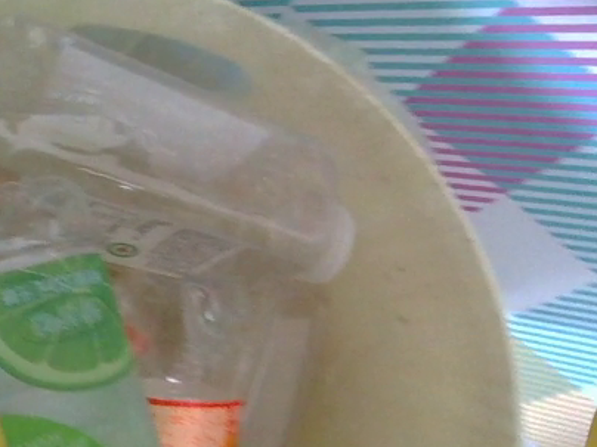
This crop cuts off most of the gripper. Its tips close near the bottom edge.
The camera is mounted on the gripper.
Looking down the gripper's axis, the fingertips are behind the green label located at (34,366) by 4 centimetres.
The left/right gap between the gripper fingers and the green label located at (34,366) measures 6 centimetres to the left.
